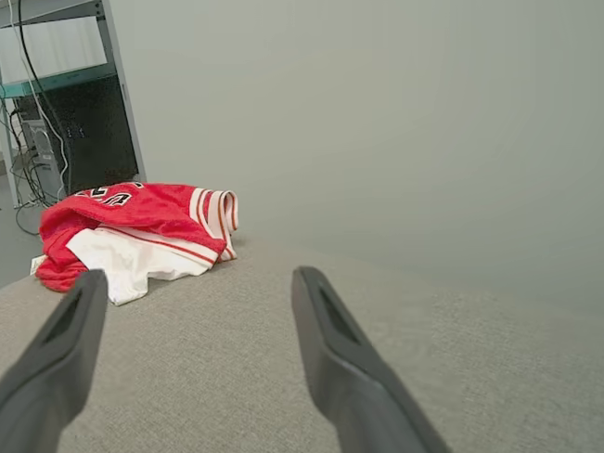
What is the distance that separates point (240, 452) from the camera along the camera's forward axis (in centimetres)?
24.5

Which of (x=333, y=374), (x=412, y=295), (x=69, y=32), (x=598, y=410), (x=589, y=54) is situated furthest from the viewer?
(x=69, y=32)

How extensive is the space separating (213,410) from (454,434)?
0.131m

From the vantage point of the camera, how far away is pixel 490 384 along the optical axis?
0.977 feet

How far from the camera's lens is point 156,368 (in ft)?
1.015

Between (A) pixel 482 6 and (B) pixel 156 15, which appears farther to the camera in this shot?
(B) pixel 156 15

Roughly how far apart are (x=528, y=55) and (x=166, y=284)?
47.2cm

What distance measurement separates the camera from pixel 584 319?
381 mm

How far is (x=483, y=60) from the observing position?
1.978 feet

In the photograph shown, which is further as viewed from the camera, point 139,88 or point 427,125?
point 139,88

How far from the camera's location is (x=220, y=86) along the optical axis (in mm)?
821

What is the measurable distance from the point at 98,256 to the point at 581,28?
551 millimetres

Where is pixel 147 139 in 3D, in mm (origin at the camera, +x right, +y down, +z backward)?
(-340, -196, -981)

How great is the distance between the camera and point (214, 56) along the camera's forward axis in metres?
0.801

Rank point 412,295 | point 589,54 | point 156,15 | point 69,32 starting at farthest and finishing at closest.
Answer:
point 69,32 > point 156,15 > point 589,54 > point 412,295

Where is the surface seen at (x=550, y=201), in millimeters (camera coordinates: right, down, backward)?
(288, -29, -624)

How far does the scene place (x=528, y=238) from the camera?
653 millimetres

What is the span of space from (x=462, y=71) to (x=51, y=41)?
7.424ft

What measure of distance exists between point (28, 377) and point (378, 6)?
26.22 inches

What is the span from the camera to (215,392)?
28.6 cm

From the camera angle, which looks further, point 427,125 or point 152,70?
point 152,70

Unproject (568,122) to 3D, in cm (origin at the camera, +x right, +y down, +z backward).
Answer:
(28.7, -11.5, -58.3)

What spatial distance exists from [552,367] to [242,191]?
2.126 ft
